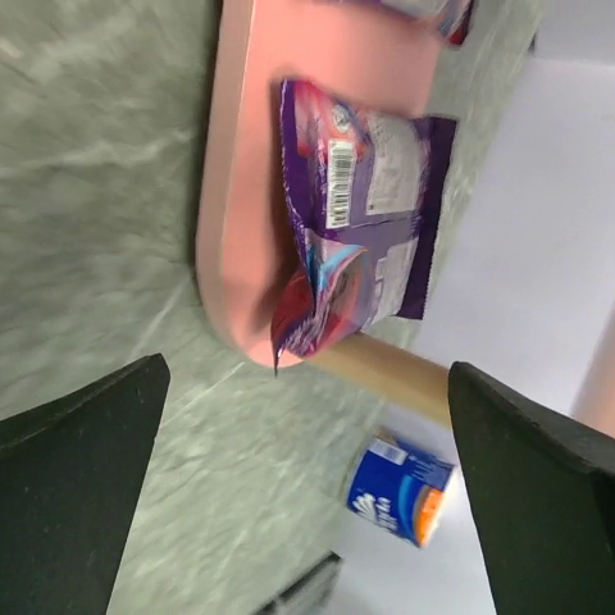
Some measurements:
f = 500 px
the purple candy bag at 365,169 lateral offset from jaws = right: 2 cm
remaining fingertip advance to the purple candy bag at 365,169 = 12 cm
